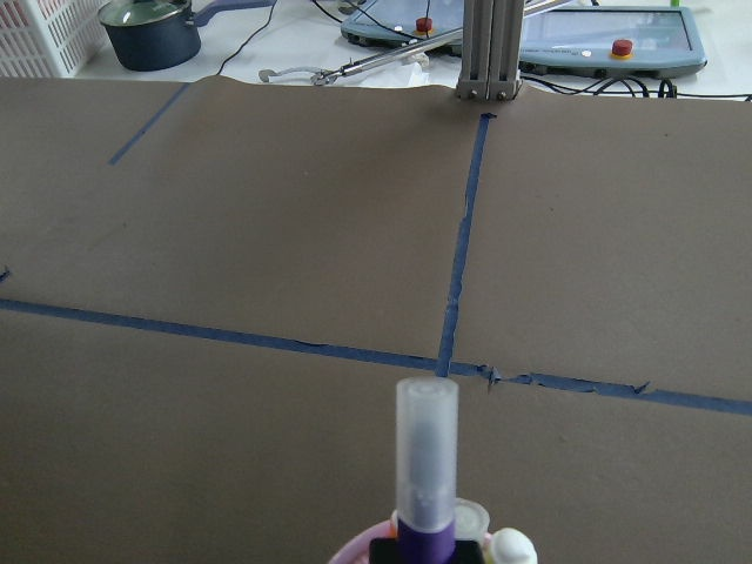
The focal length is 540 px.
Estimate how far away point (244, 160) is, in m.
0.583
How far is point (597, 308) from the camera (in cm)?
40.6
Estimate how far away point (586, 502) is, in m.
0.308
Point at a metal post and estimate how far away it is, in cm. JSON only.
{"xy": [488, 48], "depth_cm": 57.8}
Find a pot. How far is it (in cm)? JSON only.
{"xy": [147, 28], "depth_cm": 95.4}
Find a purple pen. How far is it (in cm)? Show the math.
Position in the image: (425, 471)
Endpoints: (396, 470), (455, 470)
Size in pixels = 455 - 396 = 59 px
True size ≈ 1.5 cm
Depth = focal length · true size / size in pixels = 540 · 1.5 / 59 = 13.7 cm
